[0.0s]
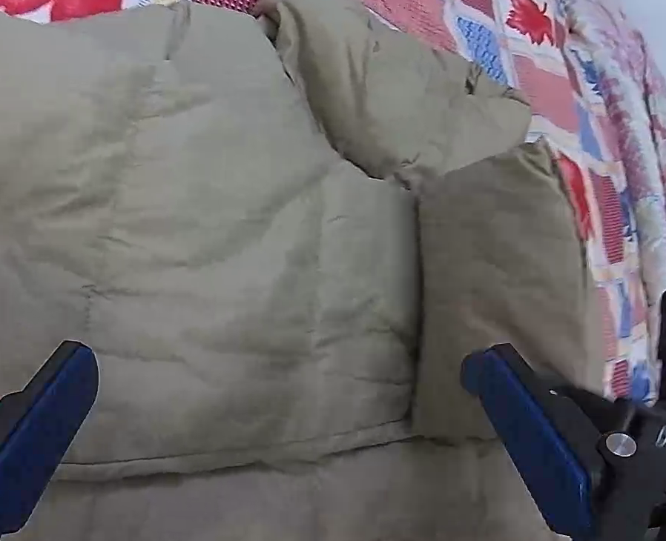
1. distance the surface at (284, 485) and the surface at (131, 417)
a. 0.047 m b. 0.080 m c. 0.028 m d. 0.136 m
b
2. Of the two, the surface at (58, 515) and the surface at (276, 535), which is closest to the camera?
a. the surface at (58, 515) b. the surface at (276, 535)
a
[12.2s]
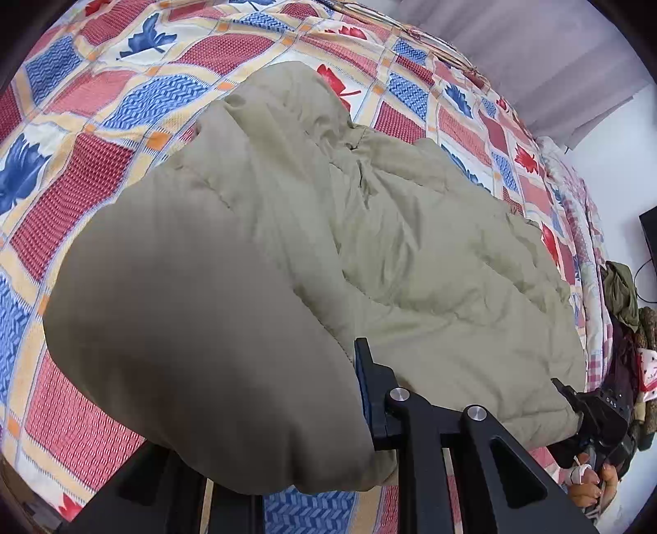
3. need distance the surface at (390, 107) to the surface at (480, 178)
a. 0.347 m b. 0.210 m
b
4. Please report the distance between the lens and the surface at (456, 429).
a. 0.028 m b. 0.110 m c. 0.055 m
c
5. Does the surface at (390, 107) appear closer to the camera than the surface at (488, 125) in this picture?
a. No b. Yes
b
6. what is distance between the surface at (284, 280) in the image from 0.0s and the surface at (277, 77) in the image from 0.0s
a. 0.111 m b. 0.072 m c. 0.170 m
a
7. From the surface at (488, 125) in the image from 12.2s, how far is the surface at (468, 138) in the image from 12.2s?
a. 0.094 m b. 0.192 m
b
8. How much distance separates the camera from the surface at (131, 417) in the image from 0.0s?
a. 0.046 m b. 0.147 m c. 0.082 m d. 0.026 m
b
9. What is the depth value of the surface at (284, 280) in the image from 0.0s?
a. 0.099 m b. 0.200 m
b
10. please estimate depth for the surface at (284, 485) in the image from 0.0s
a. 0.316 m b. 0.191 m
b
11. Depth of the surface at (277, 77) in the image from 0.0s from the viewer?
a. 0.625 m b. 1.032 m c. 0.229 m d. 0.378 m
c
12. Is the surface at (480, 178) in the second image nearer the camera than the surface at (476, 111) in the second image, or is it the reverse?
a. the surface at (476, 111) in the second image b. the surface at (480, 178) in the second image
b
